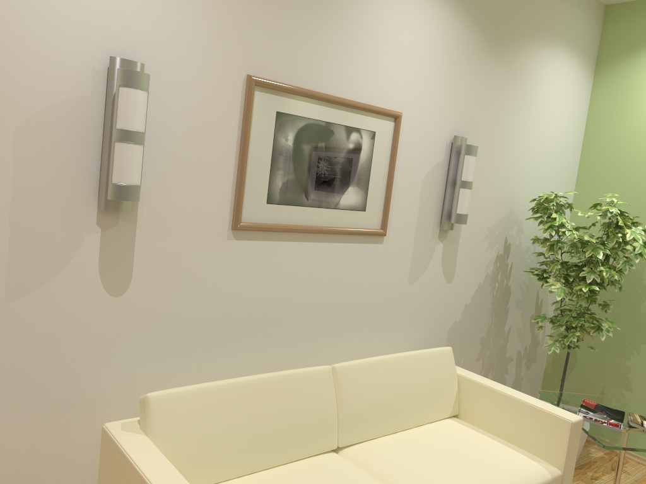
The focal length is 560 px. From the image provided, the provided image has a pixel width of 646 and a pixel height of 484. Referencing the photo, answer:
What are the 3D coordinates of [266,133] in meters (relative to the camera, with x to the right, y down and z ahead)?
(-0.26, -0.50, 2.59)

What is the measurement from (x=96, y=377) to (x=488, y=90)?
111 inches

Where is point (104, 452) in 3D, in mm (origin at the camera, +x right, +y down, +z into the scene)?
(-821, 790, 2102)

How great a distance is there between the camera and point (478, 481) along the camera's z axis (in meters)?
2.48

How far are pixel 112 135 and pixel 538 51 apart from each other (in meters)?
3.03

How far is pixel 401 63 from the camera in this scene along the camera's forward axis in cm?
306

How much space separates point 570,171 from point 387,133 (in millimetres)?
2070

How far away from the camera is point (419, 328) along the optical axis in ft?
11.6

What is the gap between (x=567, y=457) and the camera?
2.74 meters

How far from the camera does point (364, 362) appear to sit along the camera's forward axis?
9.20 ft

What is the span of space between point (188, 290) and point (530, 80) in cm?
279

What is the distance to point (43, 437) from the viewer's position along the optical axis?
2184 millimetres

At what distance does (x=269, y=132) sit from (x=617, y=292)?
307cm

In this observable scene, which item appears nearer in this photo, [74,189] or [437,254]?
[74,189]

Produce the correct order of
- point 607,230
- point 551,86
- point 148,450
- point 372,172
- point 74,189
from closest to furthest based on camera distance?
point 148,450, point 74,189, point 372,172, point 607,230, point 551,86

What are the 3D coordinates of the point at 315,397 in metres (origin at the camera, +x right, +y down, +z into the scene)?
(-0.03, 0.71, 2.56)

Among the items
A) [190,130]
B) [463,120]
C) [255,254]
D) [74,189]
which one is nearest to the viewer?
[74,189]

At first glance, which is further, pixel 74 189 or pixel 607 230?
pixel 607 230

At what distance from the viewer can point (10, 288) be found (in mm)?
2025

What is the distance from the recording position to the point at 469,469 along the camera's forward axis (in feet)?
8.45

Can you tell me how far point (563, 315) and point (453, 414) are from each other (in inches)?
50.1

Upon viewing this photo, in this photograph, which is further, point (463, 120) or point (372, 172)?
point (463, 120)

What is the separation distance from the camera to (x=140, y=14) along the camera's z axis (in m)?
2.16
